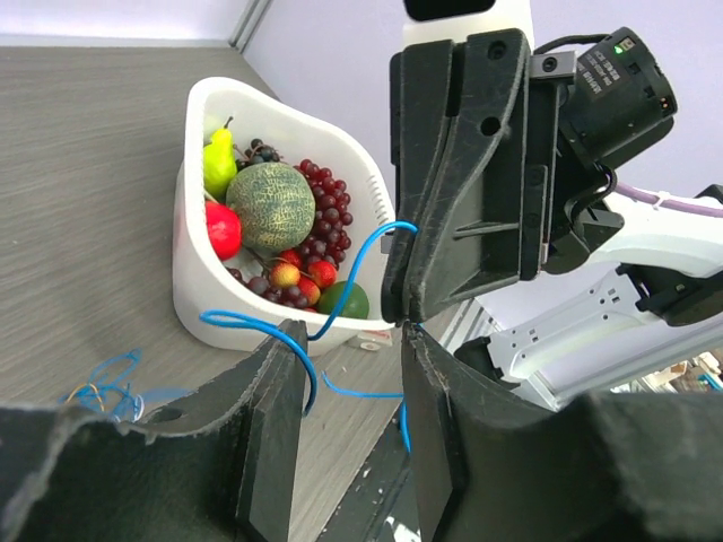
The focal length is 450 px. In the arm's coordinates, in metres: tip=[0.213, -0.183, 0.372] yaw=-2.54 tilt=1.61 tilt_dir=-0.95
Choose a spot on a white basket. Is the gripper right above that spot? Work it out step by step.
White basket: pixel (205, 287)
Going straight down, the gripper lands at: (352, 327)
Offset right in the image ≈ -0.003 m
Offset up in the image ≈ 0.186 m
Image right, in the arm's axes = (cos(yaw), sin(yaw)) = (cos(-2.54), sin(-2.54)) = (-0.824, -0.566)
Image up, in the arm's axes = (-sin(yaw), cos(yaw)) = (0.566, -0.824)
Move = offset right * image right + offset up * image up = -0.003 * (-0.824, -0.566) + 0.186 * (0.566, -0.824) = (0.108, -0.152) m
Goal = tip + move = (0.213, -0.183) + (0.108, -0.152) = (0.321, -0.335) m
Distance to move = sqrt(0.108^2 + (-0.152)^2) = 0.186 m
Lined up (within 0.02 m)? 0.186 >= 0.02, so no
